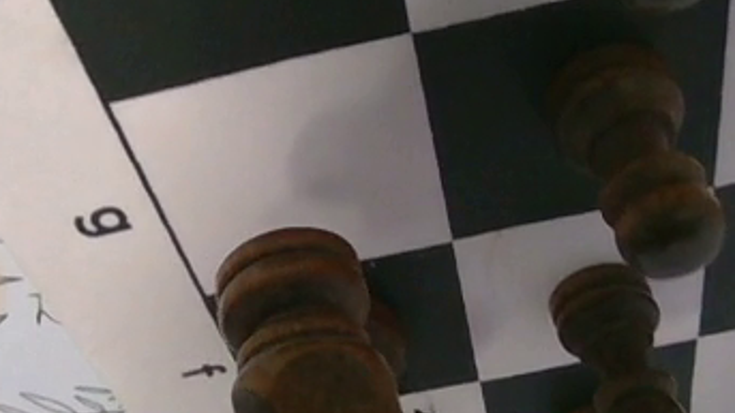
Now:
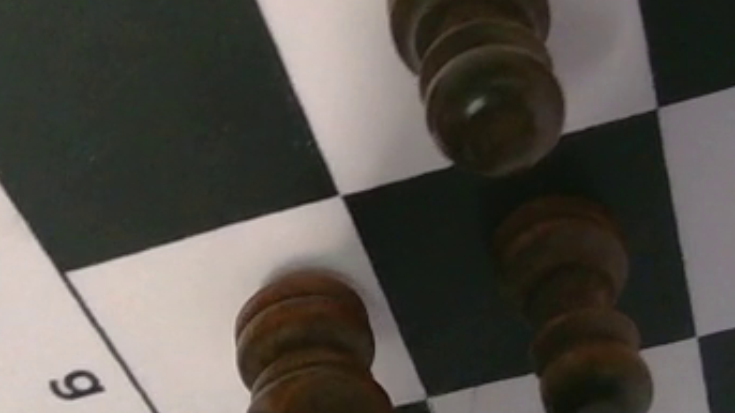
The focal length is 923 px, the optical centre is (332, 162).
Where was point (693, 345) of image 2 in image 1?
hidden
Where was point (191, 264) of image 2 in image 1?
[245, 98]
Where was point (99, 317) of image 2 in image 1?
[138, 152]
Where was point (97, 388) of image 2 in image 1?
[124, 225]
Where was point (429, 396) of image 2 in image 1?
[454, 239]
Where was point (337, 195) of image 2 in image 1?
[408, 32]
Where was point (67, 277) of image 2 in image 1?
[110, 108]
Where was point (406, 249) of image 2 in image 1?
[460, 92]
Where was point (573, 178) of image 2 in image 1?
[639, 27]
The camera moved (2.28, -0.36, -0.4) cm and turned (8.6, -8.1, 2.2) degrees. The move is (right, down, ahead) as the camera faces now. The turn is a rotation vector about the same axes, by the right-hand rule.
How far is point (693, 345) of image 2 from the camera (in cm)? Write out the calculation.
Match in image 1: hidden, so can't triangulate
Depth ≈ 12.2 cm
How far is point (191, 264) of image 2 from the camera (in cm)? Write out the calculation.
Match in image 1: (245, 98)
Lens distortion: small
Without the rotation = (245, 98) rotated by (-8.6, 8.1, -2.2) degrees = (376, 238)
Disparity in x = 376 − 191 = 185 px
Pixels from centre = 376 − 332 = 44 px
Depth = (focal length × move right − pixels from centre × move ahead) / disparity = (923 × 2.28 − 44 × (-0.4)) / 185 = (2104.44 − (-17.6)) / 185 = 2122.04 / 185 = 11.5 cm
